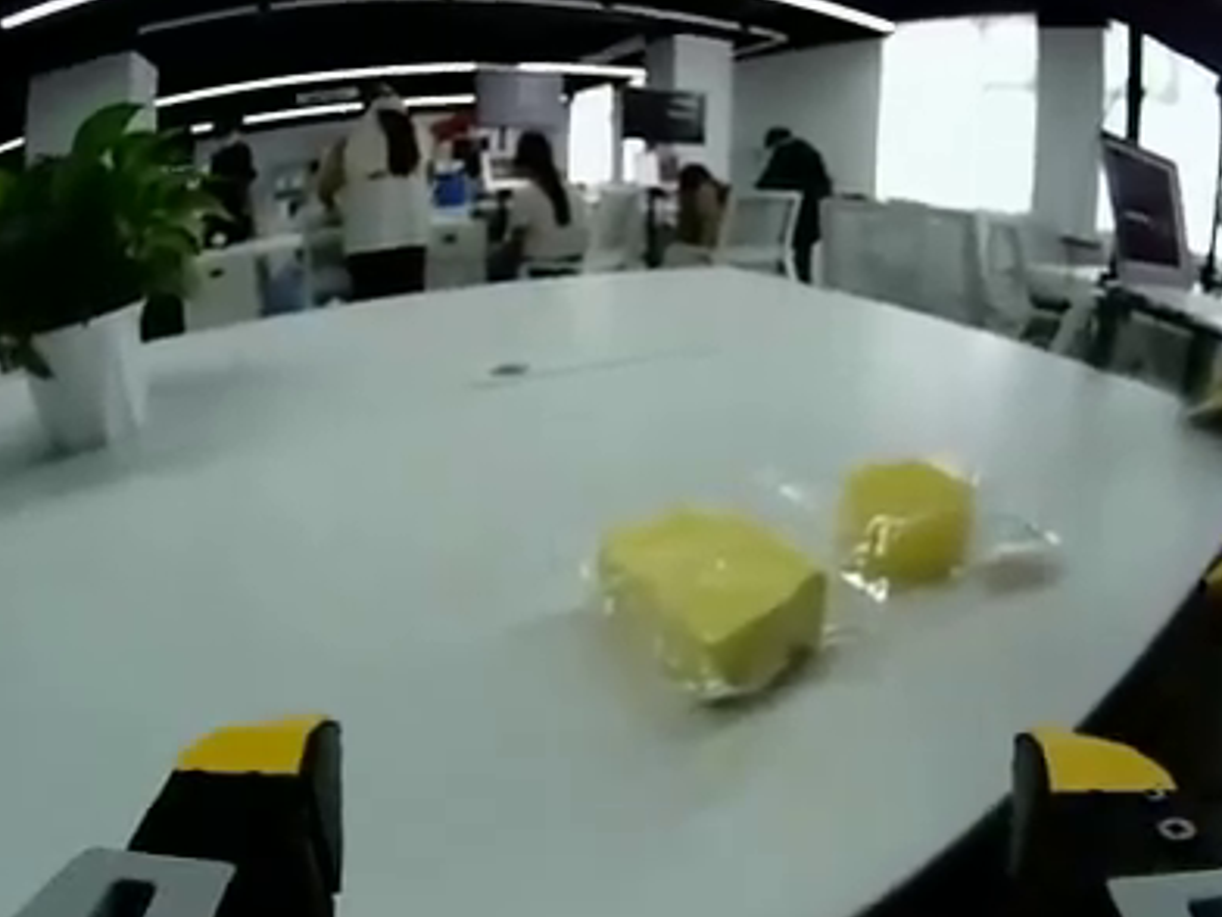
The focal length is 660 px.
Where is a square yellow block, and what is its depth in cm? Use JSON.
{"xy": [715, 594], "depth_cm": 26.4}
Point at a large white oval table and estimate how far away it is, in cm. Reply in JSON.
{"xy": [272, 547], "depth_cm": 34.6}
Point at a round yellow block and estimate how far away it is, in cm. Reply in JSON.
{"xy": [908, 516], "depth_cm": 33.2}
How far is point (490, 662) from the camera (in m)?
0.28
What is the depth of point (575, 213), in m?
2.88
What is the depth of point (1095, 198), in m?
3.85
